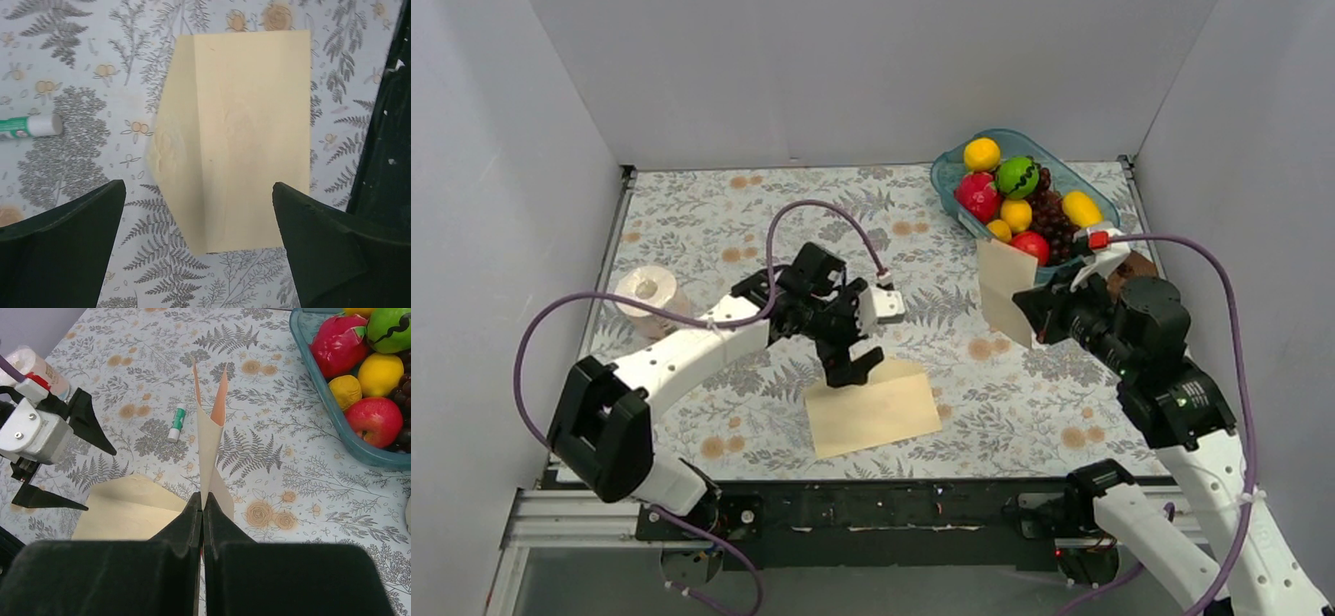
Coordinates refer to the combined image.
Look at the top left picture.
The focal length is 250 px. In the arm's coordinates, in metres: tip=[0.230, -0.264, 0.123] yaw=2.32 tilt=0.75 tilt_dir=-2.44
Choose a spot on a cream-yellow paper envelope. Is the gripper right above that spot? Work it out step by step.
Cream-yellow paper envelope: pixel (251, 127)
Spot straight below the gripper: (194, 161)
Offset right in the image ≈ 0.056 m
Offset up in the image ≈ 0.034 m
Image right, in the arm's axes = (cos(yaw), sin(yaw)) = (cos(2.32), sin(2.32)) = (-0.681, 0.732)
Image up, in the arm's axes = (-sin(yaw), cos(yaw)) = (-0.732, -0.681)
Move = offset right × image right + offset up × image up = 0.056 × (-0.681, 0.732) + 0.034 × (-0.732, -0.681) = (-0.063, 0.018) m
Target = tip + move = (0.230, -0.264) + (-0.063, 0.018) = (0.167, -0.246) m
Distance to move = √((-0.063)² + 0.018²) = 0.066 m
Lined up (within 0.02 m)? 0.066 ≥ 0.02, so no
